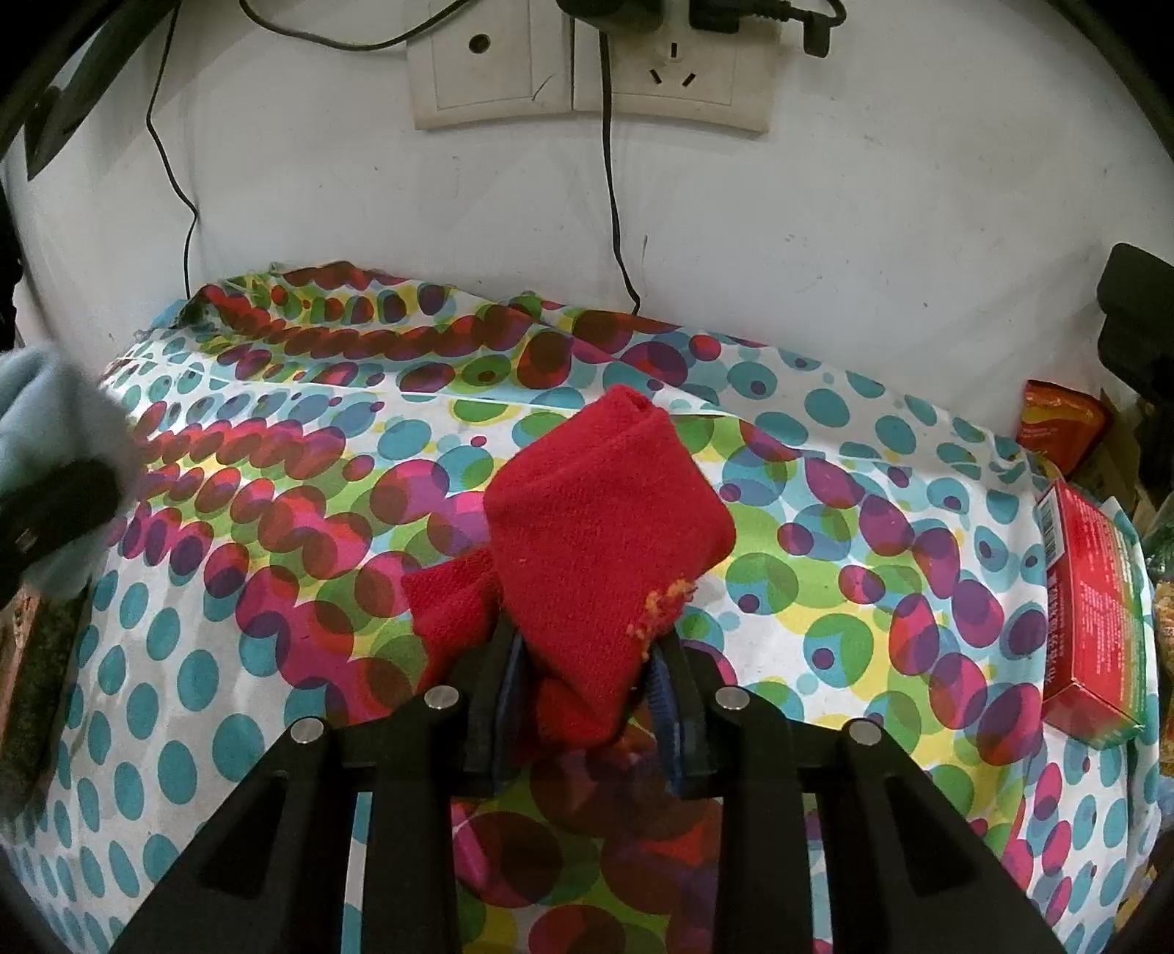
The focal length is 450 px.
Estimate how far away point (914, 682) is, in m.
0.109
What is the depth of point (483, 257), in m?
0.220
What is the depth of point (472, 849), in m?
0.087
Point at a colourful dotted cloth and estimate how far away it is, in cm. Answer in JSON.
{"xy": [328, 422], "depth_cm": 19.2}
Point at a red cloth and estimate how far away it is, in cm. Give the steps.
Location: (605, 518)
Endpoints: (485, 512), (668, 628)
Span in pixels = √((668 − 485)² + (628 − 512)²) = 217 px
Physical span ≈ 4.6 cm
Depth = focal length × physical span / span in pixels = 450 × 4.6 / 217 = 9.5 cm
